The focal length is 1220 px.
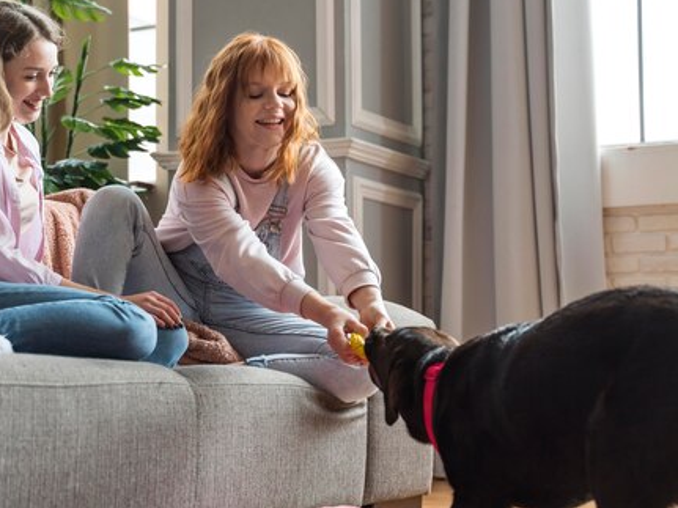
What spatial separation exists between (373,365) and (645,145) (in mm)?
2294

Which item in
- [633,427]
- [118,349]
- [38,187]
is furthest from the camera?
[38,187]

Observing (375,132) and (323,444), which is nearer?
(323,444)

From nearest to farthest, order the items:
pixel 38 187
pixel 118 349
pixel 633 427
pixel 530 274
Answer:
pixel 633 427, pixel 118 349, pixel 38 187, pixel 530 274

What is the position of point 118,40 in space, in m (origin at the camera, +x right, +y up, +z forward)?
(-0.85, 0.83, 4.70)

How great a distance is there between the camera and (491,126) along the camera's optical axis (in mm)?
4062

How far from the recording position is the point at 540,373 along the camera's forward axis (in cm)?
141

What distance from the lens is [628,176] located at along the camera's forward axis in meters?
3.89

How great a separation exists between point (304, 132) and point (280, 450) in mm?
726

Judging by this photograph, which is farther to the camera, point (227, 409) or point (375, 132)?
point (375, 132)

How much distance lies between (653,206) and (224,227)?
6.28 ft

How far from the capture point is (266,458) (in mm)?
2217

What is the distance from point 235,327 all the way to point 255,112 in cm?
45

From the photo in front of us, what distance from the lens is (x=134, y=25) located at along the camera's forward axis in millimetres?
4996

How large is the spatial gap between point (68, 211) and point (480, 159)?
1679 millimetres

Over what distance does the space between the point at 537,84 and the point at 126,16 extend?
1.72 meters

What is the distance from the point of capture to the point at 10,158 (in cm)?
241

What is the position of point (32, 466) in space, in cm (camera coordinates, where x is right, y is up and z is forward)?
(-43, -30, 172)

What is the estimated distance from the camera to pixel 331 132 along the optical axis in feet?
12.8

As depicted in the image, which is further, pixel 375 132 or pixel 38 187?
pixel 375 132

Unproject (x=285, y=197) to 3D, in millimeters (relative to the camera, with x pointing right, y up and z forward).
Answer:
(-116, 122, 2638)

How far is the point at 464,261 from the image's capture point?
13.3 feet

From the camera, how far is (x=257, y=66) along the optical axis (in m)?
2.53
